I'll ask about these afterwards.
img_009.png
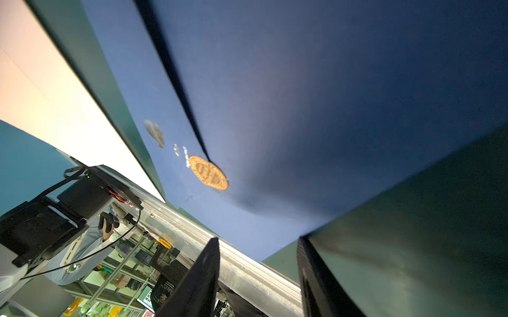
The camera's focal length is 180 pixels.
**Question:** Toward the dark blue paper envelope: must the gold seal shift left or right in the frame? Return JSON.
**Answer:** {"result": "right"}

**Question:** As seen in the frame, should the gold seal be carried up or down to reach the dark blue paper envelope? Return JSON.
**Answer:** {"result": "up"}

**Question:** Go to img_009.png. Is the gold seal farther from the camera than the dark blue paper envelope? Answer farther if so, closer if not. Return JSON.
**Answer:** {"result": "farther"}

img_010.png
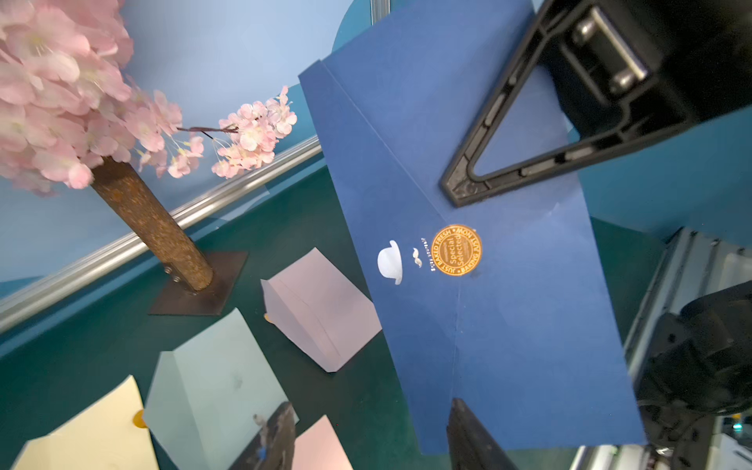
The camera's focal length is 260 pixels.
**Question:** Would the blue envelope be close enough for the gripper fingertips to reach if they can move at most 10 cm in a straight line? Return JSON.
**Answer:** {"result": true}

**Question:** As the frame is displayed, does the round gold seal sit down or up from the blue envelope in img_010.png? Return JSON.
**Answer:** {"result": "up"}

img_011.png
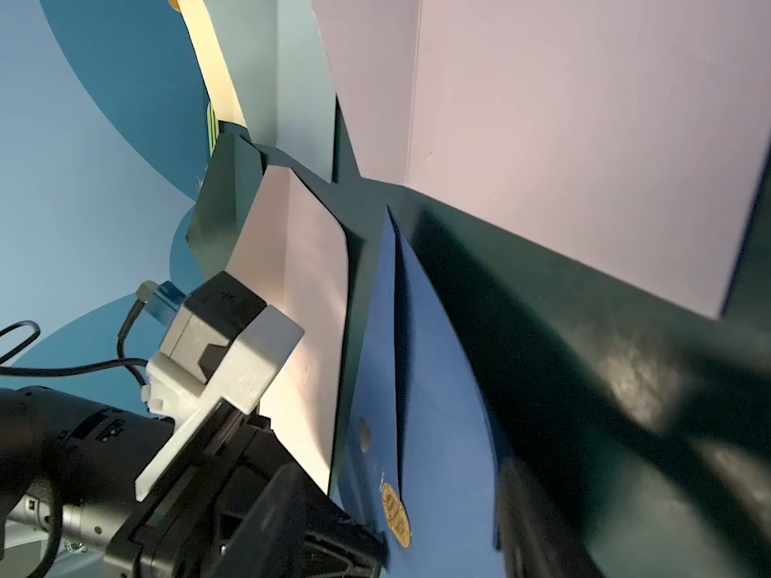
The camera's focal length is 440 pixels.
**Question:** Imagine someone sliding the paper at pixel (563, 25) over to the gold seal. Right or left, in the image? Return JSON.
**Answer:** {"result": "left"}

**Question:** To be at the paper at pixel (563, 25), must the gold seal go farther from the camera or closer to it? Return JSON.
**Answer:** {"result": "closer"}

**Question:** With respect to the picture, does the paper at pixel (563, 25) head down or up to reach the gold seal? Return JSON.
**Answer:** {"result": "down"}

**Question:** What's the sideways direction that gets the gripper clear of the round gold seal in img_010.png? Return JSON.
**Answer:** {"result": "left"}

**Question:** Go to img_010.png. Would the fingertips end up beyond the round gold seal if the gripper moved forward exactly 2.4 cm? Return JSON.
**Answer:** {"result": false}

